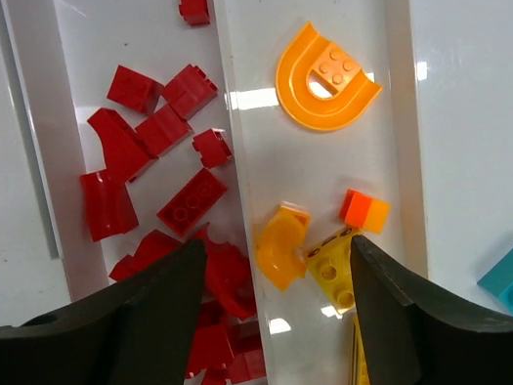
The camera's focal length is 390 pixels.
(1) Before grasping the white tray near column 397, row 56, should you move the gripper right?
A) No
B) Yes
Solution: B)
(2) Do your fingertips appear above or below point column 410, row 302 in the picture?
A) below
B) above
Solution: B)
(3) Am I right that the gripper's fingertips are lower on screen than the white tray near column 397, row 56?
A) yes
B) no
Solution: A)
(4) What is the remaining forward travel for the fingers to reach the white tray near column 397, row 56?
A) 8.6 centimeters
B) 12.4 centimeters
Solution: A)
